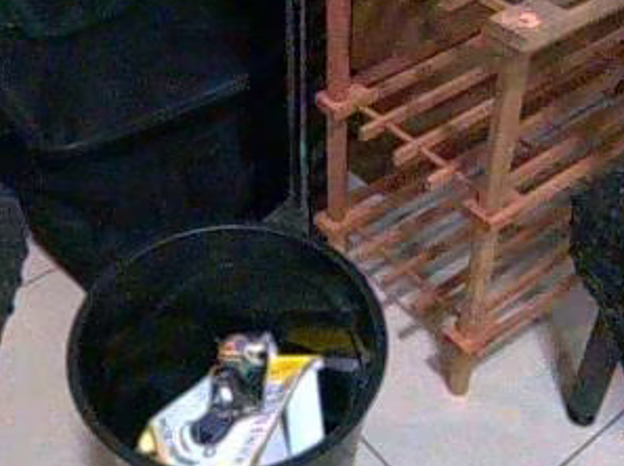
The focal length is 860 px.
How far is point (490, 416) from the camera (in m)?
0.884
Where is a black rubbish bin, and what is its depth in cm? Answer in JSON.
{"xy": [200, 286], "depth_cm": 80.4}
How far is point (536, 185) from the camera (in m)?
0.802
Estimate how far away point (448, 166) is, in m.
0.780
